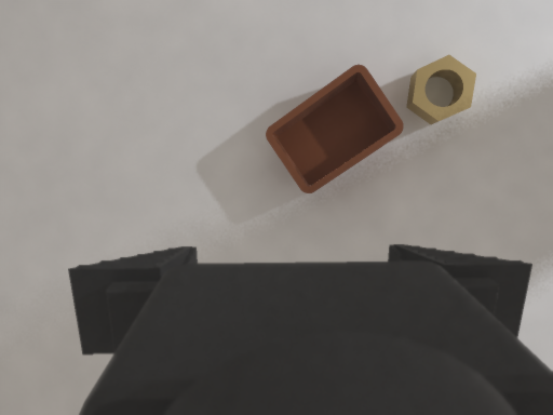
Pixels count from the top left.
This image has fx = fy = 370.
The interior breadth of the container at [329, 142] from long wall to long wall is 1.8 inches.
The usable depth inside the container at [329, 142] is 1.1 inches.
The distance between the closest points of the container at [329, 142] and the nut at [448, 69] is 0.6 inches.
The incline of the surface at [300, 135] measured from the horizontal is 0 degrees.
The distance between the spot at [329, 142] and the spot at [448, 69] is 3.6 inches.
